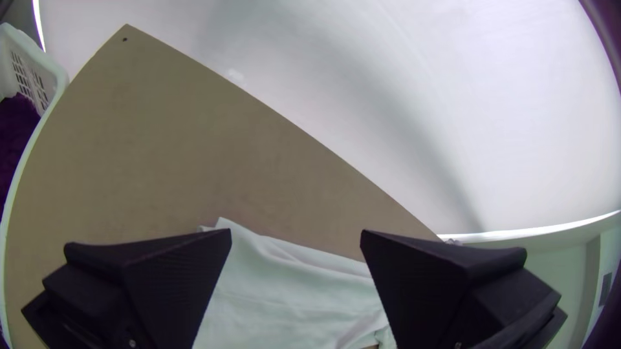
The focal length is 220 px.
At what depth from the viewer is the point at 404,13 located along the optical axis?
0.173m

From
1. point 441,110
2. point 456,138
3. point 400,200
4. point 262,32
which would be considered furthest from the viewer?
point 400,200

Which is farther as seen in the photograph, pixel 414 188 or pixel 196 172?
pixel 414 188

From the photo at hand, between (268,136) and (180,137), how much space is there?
0.123 meters

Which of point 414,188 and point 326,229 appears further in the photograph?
point 414,188

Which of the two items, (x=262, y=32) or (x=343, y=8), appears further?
(x=262, y=32)

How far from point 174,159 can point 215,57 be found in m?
0.175

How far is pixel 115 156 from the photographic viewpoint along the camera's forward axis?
184mm

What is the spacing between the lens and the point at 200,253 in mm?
76

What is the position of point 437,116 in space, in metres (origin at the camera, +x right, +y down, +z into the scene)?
(0.232, -0.101, 0.299)

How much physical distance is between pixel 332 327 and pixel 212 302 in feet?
0.645

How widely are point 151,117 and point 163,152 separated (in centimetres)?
4.6

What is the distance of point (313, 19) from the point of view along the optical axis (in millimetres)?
214

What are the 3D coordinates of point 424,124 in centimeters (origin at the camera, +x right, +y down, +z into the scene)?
(22.0, -9.2, 32.5)

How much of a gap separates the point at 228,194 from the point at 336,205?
18.3 centimetres

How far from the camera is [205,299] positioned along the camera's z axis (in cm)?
7.9

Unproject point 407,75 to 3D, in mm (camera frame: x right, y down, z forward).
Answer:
(154, -140, 253)

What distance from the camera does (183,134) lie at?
0.236 m

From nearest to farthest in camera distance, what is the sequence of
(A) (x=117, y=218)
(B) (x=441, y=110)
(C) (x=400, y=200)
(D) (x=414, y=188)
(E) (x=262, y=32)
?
(A) (x=117, y=218) → (E) (x=262, y=32) → (B) (x=441, y=110) → (D) (x=414, y=188) → (C) (x=400, y=200)

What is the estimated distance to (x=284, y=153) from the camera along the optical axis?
31.8 cm

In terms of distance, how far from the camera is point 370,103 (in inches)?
12.69

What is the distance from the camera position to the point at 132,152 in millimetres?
196

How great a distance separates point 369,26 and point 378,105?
13.9 cm
